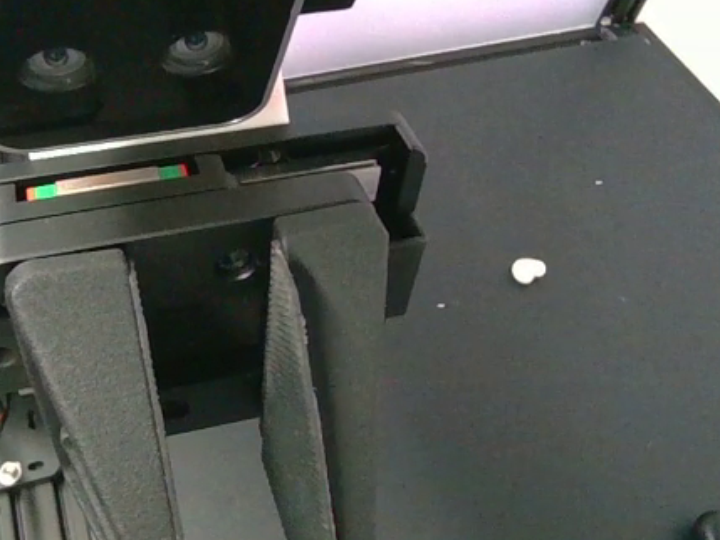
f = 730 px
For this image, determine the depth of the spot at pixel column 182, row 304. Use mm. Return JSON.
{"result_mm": 138}
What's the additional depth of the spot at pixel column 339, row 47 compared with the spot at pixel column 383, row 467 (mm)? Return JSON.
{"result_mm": 270}
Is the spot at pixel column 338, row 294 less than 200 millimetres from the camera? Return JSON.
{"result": true}
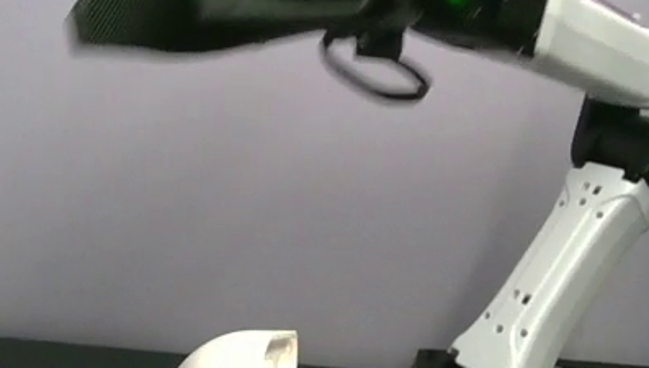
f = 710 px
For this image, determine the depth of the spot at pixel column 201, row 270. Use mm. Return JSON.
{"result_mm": 861}
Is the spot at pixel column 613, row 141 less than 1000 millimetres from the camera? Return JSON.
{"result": true}
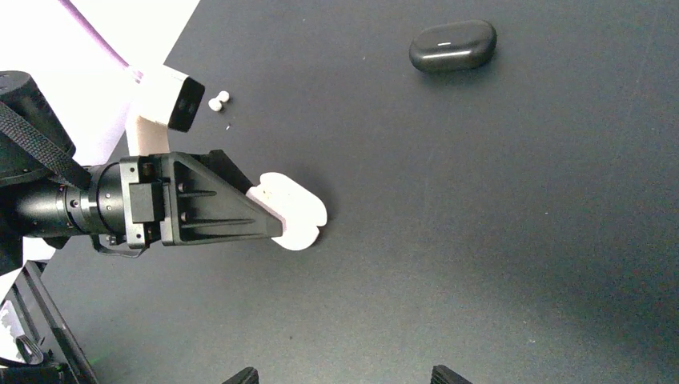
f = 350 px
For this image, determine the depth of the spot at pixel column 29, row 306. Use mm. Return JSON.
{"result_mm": 513}
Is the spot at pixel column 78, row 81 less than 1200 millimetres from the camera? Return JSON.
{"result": true}
